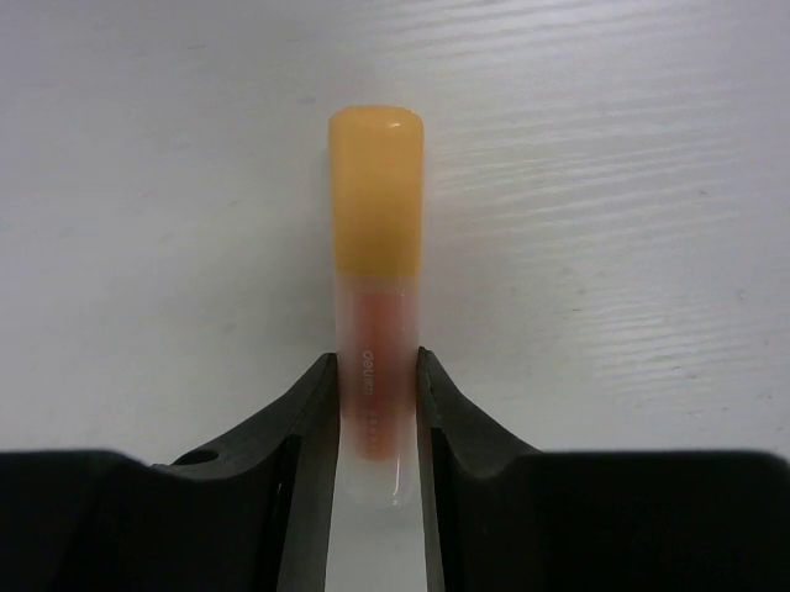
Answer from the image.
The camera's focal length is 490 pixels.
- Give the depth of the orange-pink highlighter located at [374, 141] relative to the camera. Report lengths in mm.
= 114
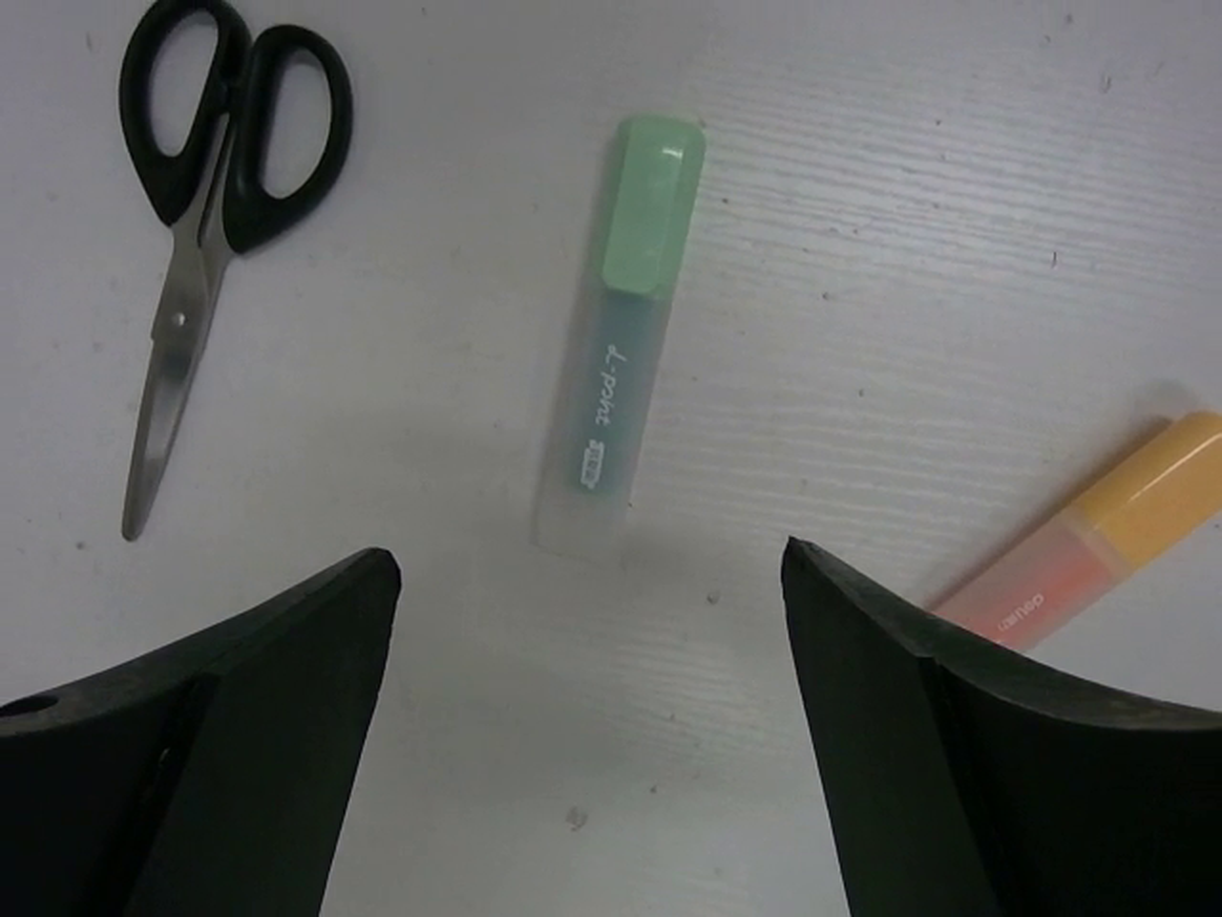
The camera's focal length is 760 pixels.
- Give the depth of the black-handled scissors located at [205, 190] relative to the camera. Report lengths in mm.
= 209
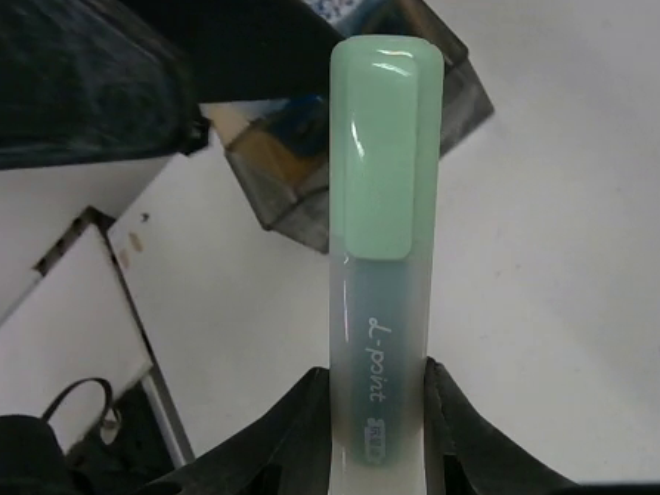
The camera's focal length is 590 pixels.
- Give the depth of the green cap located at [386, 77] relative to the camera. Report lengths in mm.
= 115
